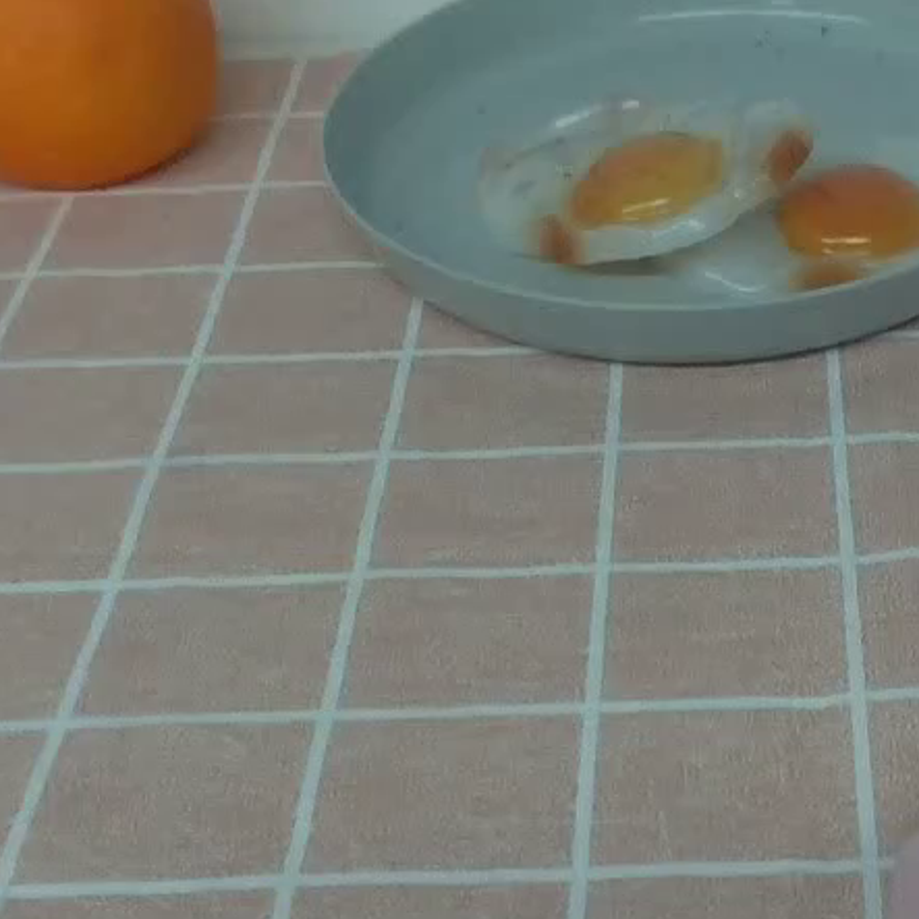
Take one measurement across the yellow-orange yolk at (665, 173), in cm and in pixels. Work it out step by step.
Physical size ≈ 3.9 cm
Opposite edges: (566, 207), (724, 154)
Size in the image = √((724 − 566)² + (207 − 154)²) = 167 px
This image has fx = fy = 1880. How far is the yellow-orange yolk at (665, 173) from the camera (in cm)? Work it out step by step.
Distance = focal length × physical size / size in the image = 1880 × 3.9 / 167 = 43.9 cm
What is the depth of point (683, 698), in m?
0.34
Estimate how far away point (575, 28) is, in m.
0.52
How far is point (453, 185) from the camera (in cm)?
47.4
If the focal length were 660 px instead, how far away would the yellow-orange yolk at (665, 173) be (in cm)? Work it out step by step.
Distance = focal length × physical size / size in the image = 660 × 3.9 / 167 = 15.4 cm
